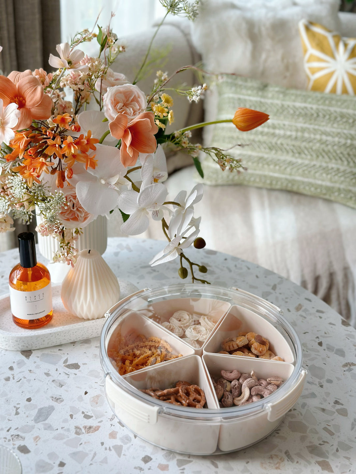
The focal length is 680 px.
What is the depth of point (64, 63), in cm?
89.8
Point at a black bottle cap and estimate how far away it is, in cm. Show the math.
Pixel: (27, 250)
Edge pixels: (25, 232), (29, 268)
Apparent span = √((29 − 25)² + (268 − 232)²) = 36 px
Physical span ≈ 5.1 cm
Depth = focal length × physical span / apparent span = 680 × 5.1 / 36 = 96.3 cm
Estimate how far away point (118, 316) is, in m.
0.971
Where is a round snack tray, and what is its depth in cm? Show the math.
Pixel: (200, 369)
Edge pixels: (104, 372), (304, 369)
Apparent span = √((304 − 104)² + (372 − 369)²) = 200 px
Physical span ≈ 26.3 cm
Depth = focal length × physical span / apparent span = 680 × 26.3 / 200 = 89.4 cm
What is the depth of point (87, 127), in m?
0.891
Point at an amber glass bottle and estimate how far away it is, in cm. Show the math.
Pixel: (30, 287)
Edge pixels: (25, 232), (33, 328)
Apparent span = √((33 − 25)² + (328 − 232)²) = 96 px
Physical span ≈ 14.0 cm
Depth = focal length × physical span / apparent span = 680 × 14.0 / 96 = 99.2 cm
